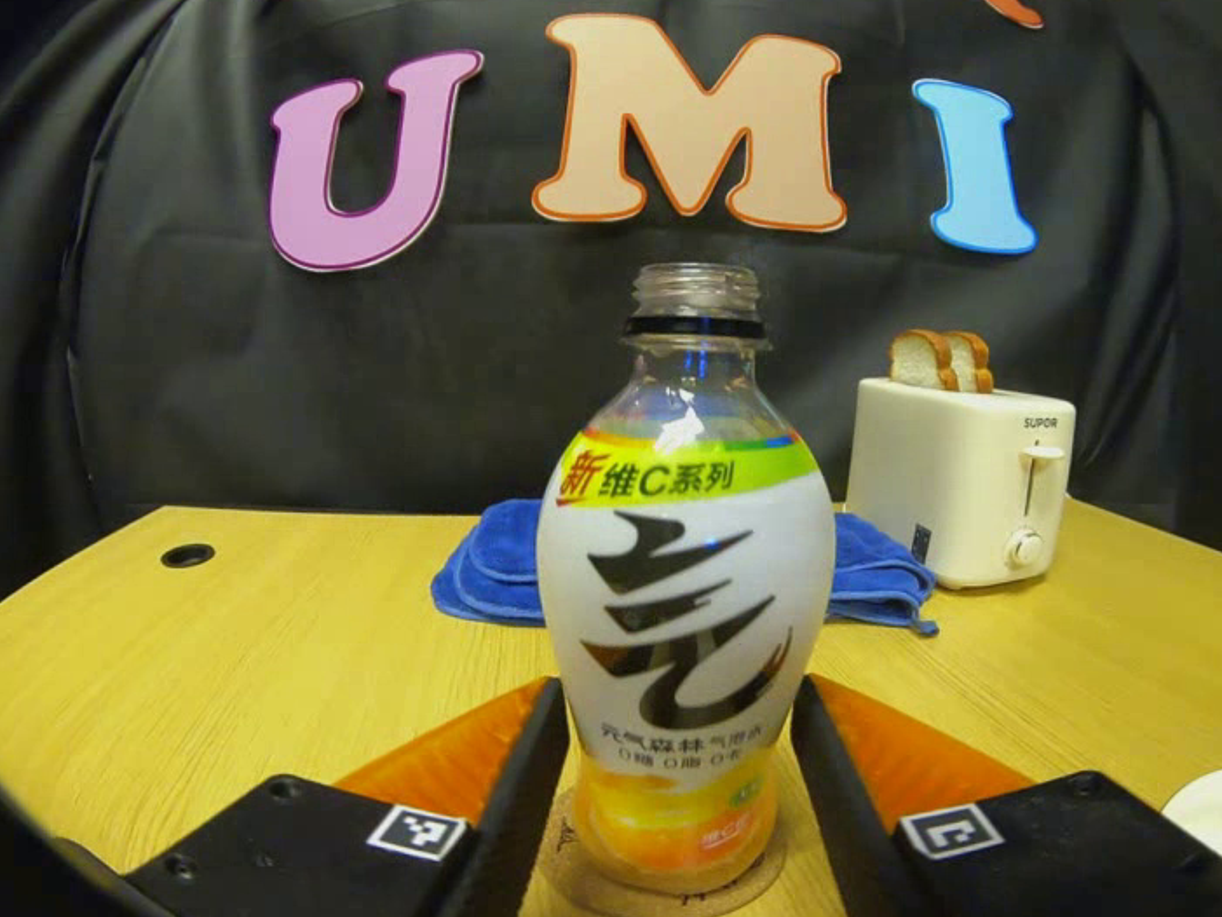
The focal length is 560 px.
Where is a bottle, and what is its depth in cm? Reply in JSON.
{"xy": [687, 527], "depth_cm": 9.4}
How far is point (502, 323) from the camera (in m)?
0.538
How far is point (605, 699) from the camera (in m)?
0.107
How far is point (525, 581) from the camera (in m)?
0.354
